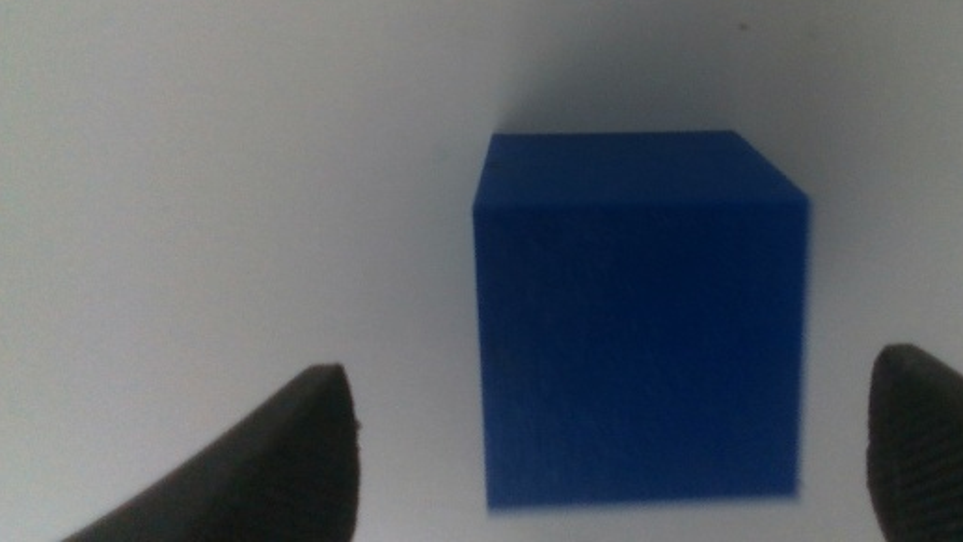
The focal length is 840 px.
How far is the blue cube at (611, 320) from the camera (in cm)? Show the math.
Real size ~ 4.5 cm
Endpoints: (479, 323), (803, 318)
Size in pixels = sqrt((803 - 479)**2 + (323 - 318)**2) = 324 px
Depth = focal length * real size / size in pixels = 840 * 4.5 / 324 = 11.7 cm
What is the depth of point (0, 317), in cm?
16.2
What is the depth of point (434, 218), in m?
0.163
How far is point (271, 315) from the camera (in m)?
0.166
